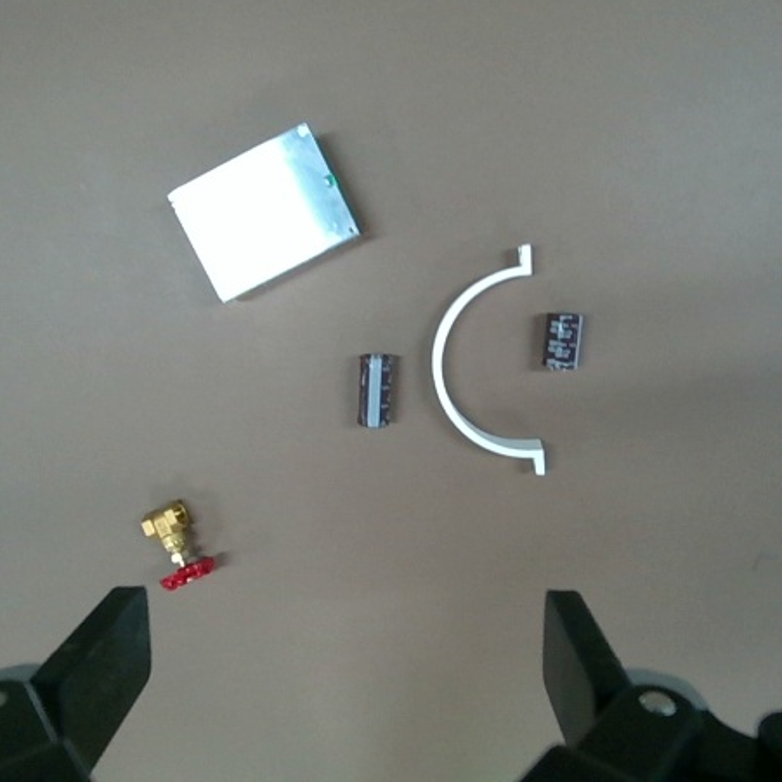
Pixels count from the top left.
Which way to the white curved bracket at (515, 448) from the tool tip, left or right?
right
Let me know the depth of the white curved bracket at (515, 448). Measure in mm. Just the number.
590
